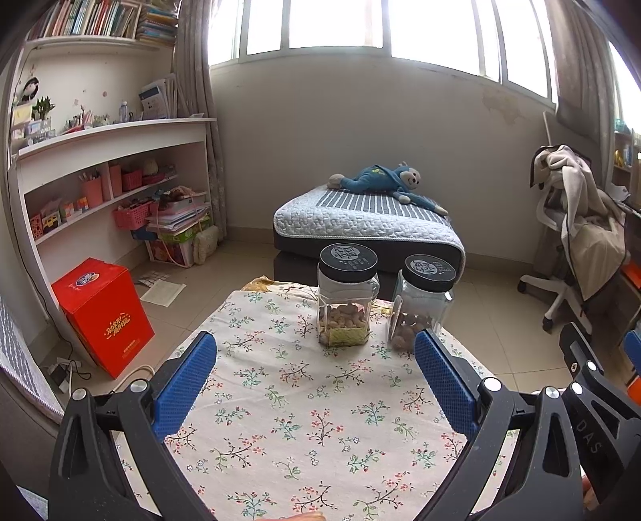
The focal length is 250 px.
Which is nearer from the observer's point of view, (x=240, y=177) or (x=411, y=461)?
(x=411, y=461)

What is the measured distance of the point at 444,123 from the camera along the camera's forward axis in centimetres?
92.0

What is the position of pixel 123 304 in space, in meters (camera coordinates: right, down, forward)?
(-0.607, 0.124, 0.600)

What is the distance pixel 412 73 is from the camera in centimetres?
83.5

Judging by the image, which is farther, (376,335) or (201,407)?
(376,335)

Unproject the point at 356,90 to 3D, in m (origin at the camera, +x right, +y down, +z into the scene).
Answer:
(0.191, -0.819, 0.940)

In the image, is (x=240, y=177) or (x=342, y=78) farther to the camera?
(x=240, y=177)

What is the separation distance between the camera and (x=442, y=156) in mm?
1001

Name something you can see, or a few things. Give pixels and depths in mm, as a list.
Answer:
- floral tablecloth (305,401): 331 mm

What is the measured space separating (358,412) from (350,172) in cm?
107.3

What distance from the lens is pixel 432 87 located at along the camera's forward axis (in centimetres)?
84.7

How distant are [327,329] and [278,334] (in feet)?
0.33

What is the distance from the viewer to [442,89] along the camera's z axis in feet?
2.74

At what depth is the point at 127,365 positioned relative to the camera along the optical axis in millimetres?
605

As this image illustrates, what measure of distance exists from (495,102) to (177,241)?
1.74 metres

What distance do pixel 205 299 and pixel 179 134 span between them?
746 millimetres

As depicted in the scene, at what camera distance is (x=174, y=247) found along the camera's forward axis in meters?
1.12

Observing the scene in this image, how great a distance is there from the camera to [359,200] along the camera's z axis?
0.83m
